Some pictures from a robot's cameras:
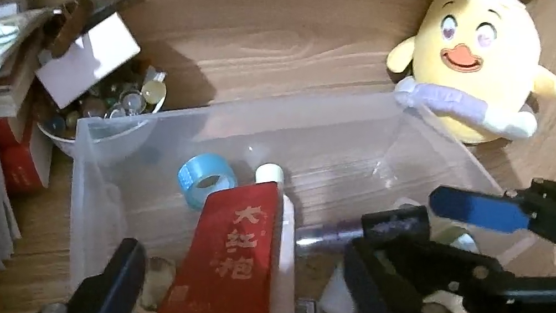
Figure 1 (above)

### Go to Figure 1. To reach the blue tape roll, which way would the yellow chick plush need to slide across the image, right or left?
left

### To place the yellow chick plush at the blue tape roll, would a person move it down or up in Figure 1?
down

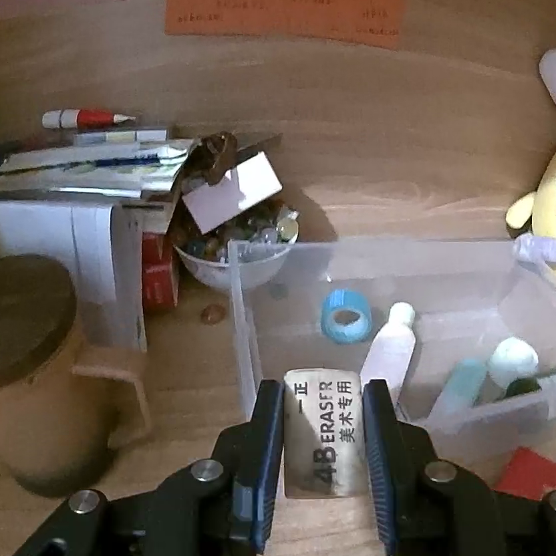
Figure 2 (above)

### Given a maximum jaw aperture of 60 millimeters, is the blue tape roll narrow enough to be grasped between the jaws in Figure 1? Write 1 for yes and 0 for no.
1

